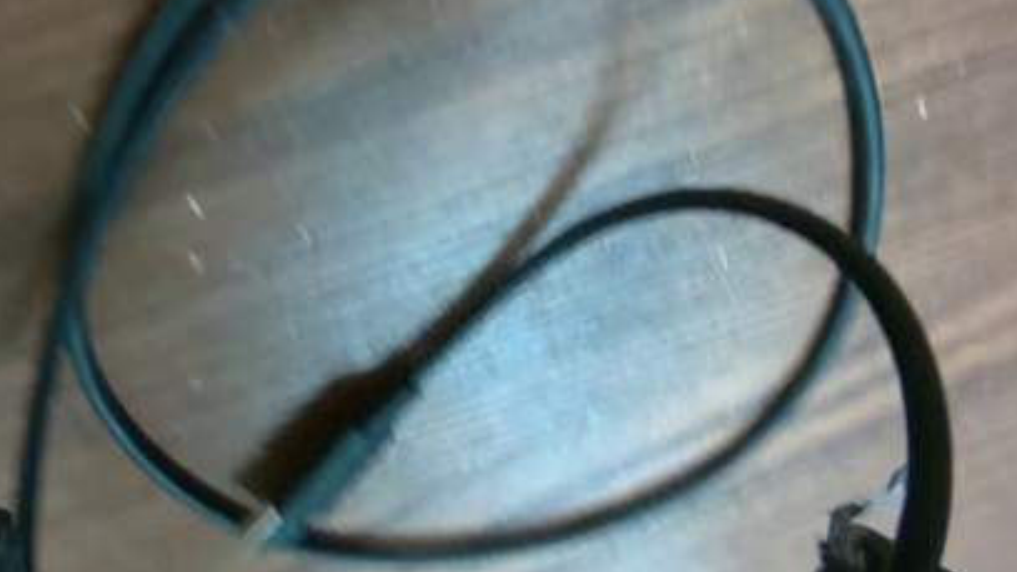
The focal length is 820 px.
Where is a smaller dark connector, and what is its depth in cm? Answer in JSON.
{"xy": [308, 468], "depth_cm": 17.0}
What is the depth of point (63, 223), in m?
0.14
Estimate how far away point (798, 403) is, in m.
0.18
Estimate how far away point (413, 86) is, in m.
0.13
